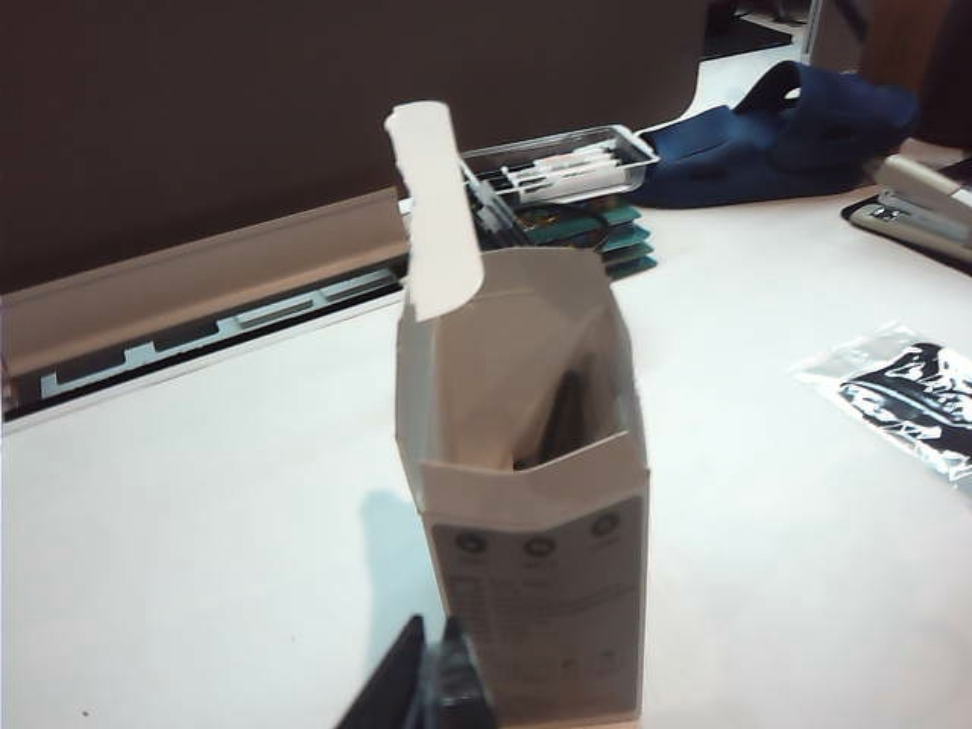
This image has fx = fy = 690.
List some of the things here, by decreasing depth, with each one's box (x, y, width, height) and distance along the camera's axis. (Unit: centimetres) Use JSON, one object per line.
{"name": "clear plastic tray", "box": [462, 125, 196, 82], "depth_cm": 65.9}
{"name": "stapler", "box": [850, 155, 122, 108], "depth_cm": 63.3}
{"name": "plastic bag", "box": [794, 325, 178, 170], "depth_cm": 49.4}
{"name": "open cardboard box", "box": [396, 248, 253, 476], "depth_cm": 36.3}

